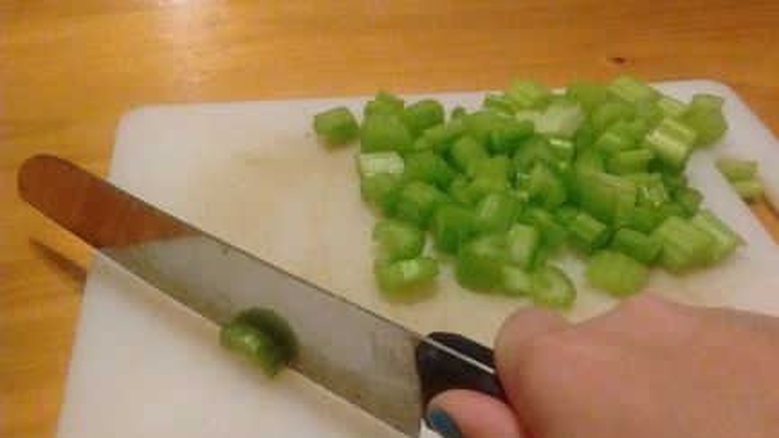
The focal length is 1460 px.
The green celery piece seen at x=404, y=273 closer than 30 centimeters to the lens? Nope.
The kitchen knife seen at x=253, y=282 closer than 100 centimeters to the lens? Yep.
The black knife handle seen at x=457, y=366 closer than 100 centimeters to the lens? Yep.
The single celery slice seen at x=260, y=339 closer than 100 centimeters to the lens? Yep.
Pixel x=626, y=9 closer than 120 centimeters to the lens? Yep.
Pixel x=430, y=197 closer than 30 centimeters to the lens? Nope.
